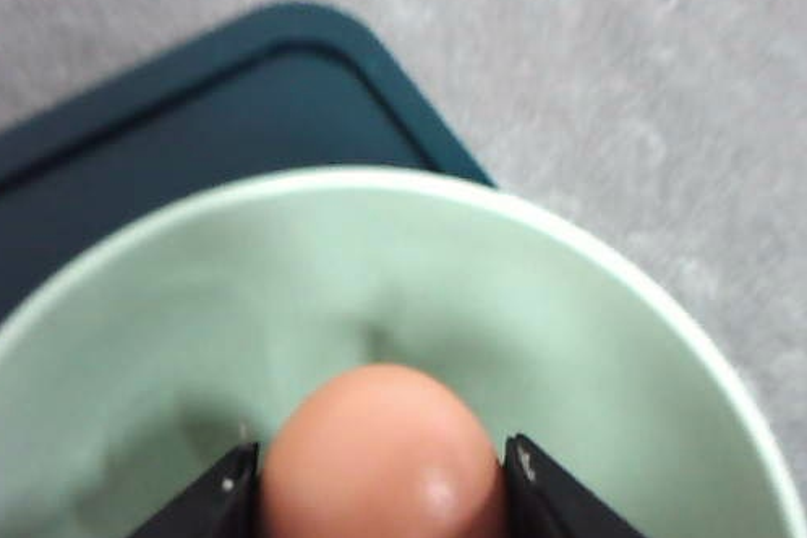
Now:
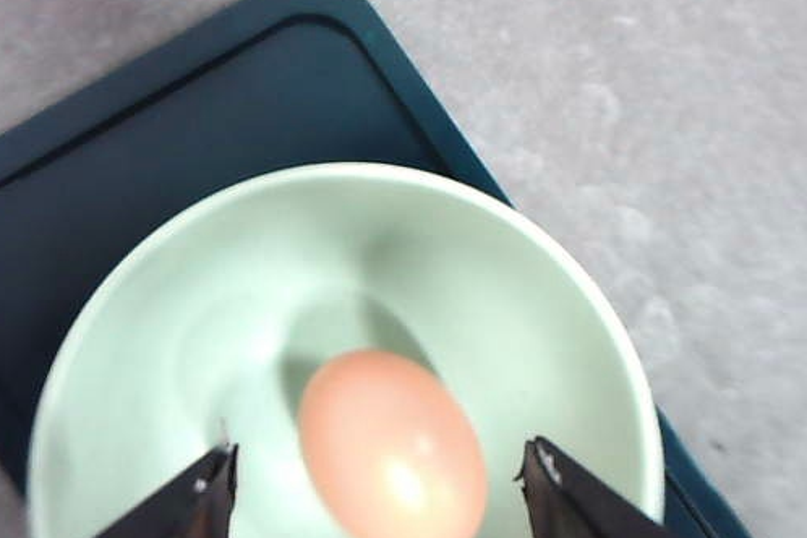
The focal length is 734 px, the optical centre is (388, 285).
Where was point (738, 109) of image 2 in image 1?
[801, 148]
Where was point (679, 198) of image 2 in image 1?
[748, 247]
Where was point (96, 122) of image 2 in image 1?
[40, 159]
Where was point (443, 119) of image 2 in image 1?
[461, 154]
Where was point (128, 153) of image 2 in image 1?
[79, 196]
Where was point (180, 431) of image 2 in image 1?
out of view
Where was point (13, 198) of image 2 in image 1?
out of view
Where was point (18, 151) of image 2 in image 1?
out of view
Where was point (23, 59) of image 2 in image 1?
out of view
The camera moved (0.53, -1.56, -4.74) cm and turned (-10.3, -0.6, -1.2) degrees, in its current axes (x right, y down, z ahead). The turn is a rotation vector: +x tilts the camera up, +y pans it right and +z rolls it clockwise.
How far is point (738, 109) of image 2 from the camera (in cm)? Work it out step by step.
In image 1: (801, 148)
Lens distortion: small
Without the rotation = (801, 148) rotated by (10.3, 0.6, 1.2) degrees = (837, 13)
Disparity in x = 837 − 738 = 99 px
Pixels from centre = 837 − 388 = 449 px
Depth = (focal length × move right − pixels from centre × move ahead) ÷ disparity = (734 × 0.53 − 449 × (-4.74)) ÷ 99 = (389.02 − (-2128.26)) ÷ 99 = 2517.28 ÷ 99 = 25.4 cm
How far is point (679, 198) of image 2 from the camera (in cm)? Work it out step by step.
In image 1: (748, 247)
Lens distortion: small
Without the rotation = (748, 247) rotated by (10.3, 0.6, 1.2) degrees = (769, 119)
Disparity in x = 769 − 679 = 90 px
Pixels from centre = 769 − 388 = 381 px
Depth = (focal length × move right − pixels from centre × move ahead) ÷ disparity = (734 × 0.53 − 381 × (-4.74)) ÷ 90 = (389.02 − (-1805.94)) ÷ 90 = 2194.96 ÷ 90 = 24.4 cm
